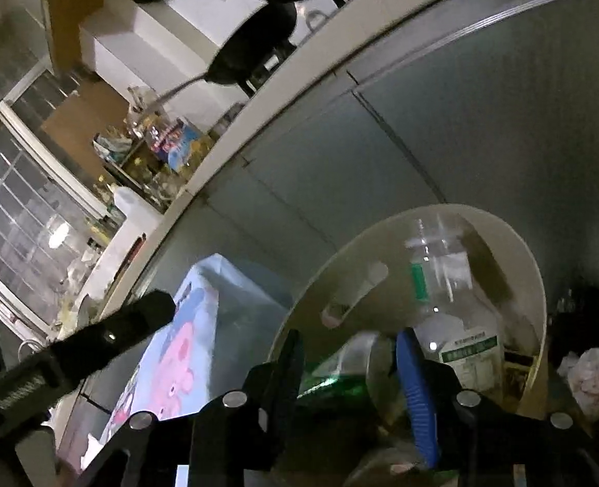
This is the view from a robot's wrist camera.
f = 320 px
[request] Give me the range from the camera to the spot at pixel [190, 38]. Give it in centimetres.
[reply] Depth: 105.0 centimetres.
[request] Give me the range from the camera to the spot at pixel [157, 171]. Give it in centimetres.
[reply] Depth: 129.6 centimetres.
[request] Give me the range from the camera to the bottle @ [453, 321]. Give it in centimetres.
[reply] Depth: 17.9 centimetres.
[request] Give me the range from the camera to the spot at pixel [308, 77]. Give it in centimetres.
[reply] Depth: 34.9 centimetres.
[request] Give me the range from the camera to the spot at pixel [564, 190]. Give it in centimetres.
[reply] Depth: 26.1 centimetres.
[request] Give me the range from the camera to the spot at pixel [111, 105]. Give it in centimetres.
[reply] Depth: 137.4 centimetres.
